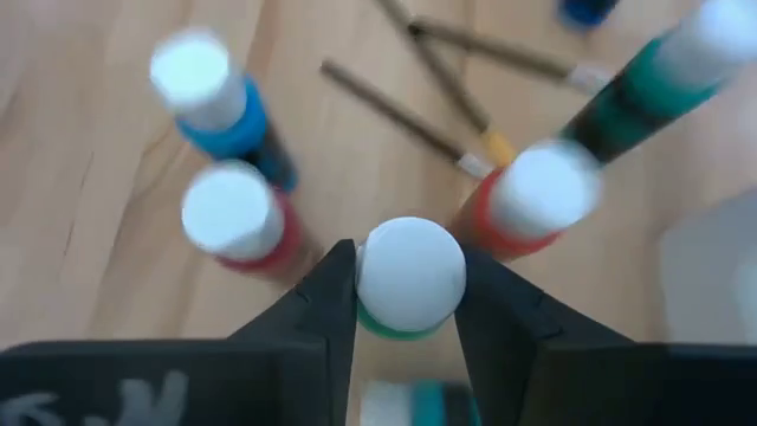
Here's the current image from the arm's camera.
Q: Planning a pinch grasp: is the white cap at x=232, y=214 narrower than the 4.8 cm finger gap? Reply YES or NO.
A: YES
